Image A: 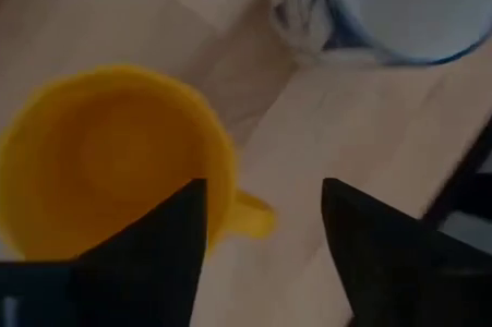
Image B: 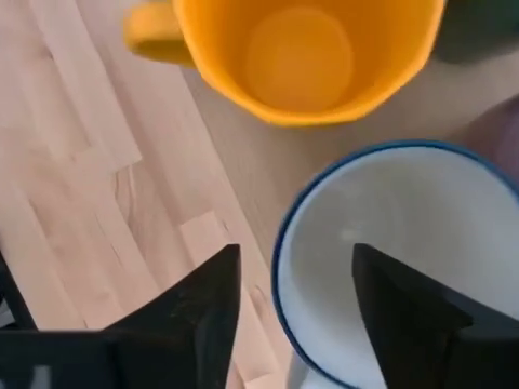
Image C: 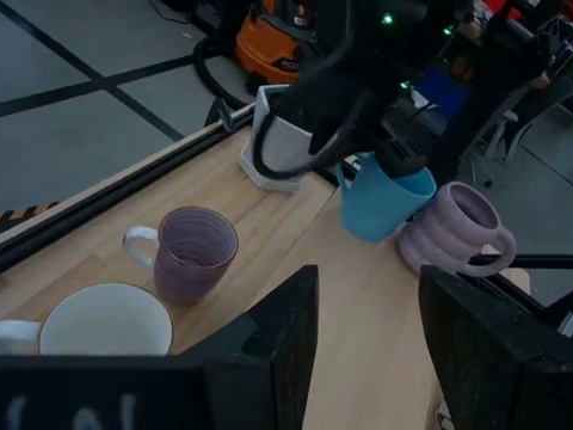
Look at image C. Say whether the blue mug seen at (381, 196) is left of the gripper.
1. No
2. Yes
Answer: 1
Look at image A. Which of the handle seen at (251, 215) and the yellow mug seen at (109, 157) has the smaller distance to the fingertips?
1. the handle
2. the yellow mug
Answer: 1
